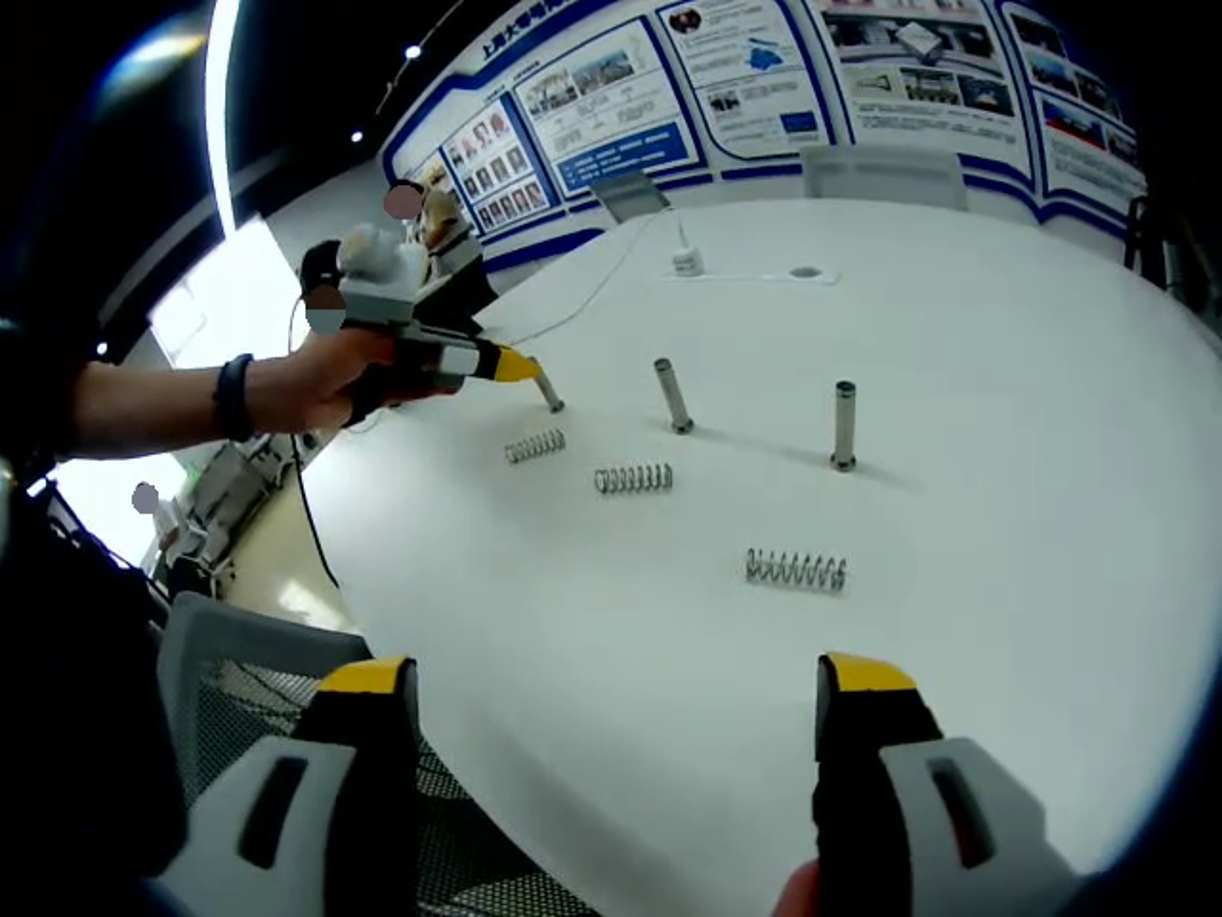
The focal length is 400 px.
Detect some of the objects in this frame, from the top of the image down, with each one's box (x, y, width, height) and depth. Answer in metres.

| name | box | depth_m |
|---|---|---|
| information poster | [443, 99, 113, 134] | 2.503 |
| information poster | [407, 151, 68, 74] | 2.771 |
| gray mesh chair | [590, 170, 80, 54] | 1.727 |
| white power adapter | [672, 212, 33, 65] | 0.493 |
| metal pin | [655, 357, 38, 77] | 0.287 |
| metal pin | [831, 380, 24, 92] | 0.214 |
| metal spring | [504, 430, 61, 34] | 0.330 |
| metal spring | [594, 462, 80, 33] | 0.264 |
| metal spring | [745, 548, 103, 44] | 0.176 |

